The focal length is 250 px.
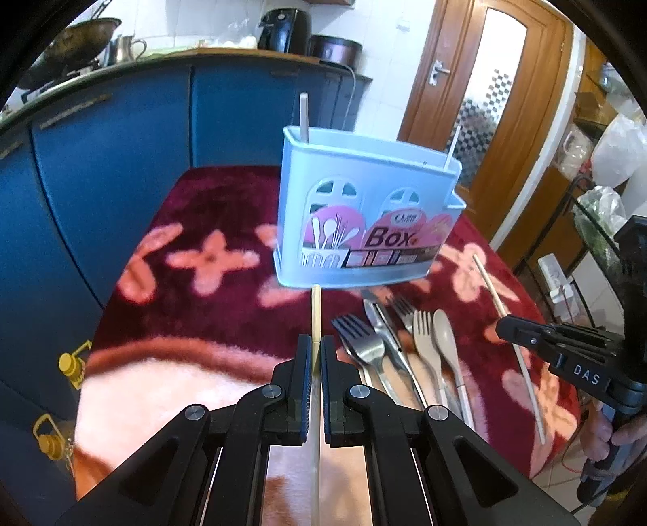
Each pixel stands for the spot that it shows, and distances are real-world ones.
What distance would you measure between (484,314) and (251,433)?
296 mm

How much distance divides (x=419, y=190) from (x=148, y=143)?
54.1 cm

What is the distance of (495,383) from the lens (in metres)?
0.19

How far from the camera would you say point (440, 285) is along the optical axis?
280mm

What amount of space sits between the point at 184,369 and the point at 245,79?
71.9 centimetres

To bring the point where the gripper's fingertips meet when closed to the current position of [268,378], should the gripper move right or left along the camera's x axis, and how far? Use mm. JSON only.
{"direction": "left", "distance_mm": 36}

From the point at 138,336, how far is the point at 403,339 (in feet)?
0.76

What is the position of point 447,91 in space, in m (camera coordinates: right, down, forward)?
(0.743, -1.070, 1.000)

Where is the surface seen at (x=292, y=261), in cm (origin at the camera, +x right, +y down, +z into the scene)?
(-2.4, -1.5, 22.5)

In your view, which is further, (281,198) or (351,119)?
(351,119)

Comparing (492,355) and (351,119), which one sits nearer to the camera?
(492,355)

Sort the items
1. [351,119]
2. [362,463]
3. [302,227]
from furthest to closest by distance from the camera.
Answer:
[351,119] → [302,227] → [362,463]

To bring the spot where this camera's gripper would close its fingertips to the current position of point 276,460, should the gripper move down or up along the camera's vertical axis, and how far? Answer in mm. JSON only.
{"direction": "down", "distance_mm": 84}

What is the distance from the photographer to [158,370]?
0.495 ft

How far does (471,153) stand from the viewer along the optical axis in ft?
3.89

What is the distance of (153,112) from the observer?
0.35m

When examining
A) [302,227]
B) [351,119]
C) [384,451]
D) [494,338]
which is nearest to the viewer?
[384,451]

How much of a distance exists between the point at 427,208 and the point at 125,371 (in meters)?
0.29

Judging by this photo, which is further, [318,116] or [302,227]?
[318,116]

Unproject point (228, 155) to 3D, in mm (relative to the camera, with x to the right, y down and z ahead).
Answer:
(-269, -362, 649)

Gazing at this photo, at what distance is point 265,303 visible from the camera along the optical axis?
22.1 centimetres

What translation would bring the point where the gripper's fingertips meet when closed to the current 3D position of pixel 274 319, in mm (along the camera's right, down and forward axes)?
(-38, 1, 79)

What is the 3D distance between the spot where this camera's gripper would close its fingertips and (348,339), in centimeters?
7.2

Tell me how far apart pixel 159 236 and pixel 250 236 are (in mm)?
117

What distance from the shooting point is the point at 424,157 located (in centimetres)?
23.2

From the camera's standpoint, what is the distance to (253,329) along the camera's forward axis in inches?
7.77

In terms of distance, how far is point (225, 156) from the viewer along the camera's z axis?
2.102 ft
